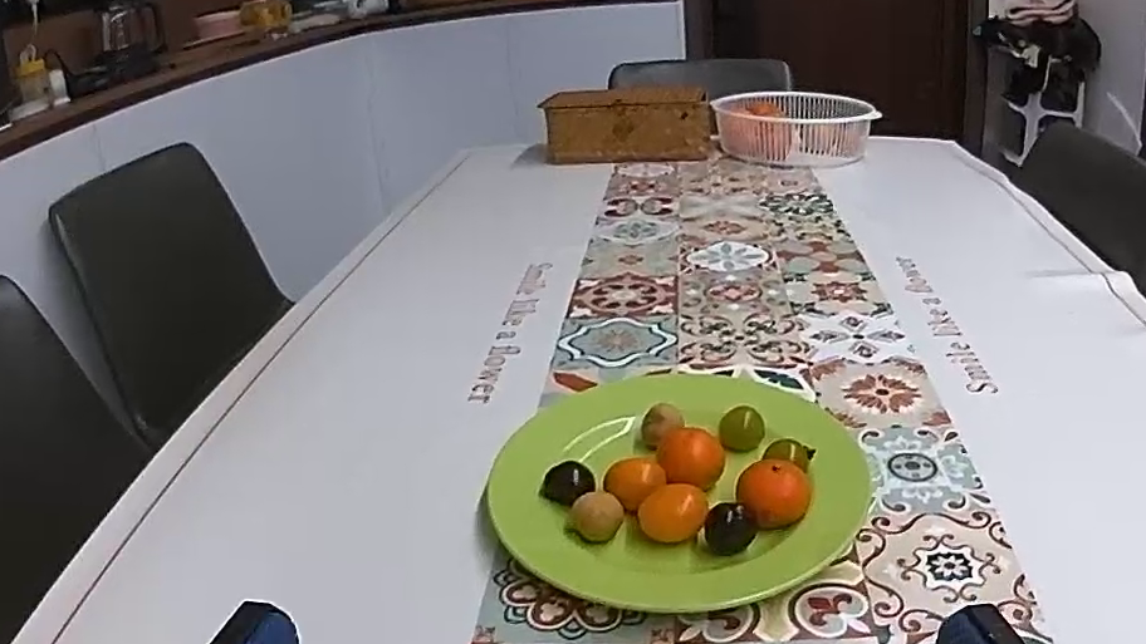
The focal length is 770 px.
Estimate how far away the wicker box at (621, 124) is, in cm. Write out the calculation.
Real size ≈ 25.2 cm
Edge pixels: (546, 127), (711, 122)
Size in pixels = sqrt((711 - 546)^2 + (127 - 122)^2) = 165 px
Depth = focal length * real size / size in pixels = 770 * 25.2 / 165 = 117.6 cm
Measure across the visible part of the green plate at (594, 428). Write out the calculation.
Real size ≈ 21.6 cm
Edge pixels: (487, 498), (871, 486)
Size in pixels = sqrt((871 - 487)^2 + (498 - 486)^2) = 384 px
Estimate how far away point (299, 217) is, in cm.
160.3
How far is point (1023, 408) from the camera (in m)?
0.503
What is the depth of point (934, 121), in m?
2.381
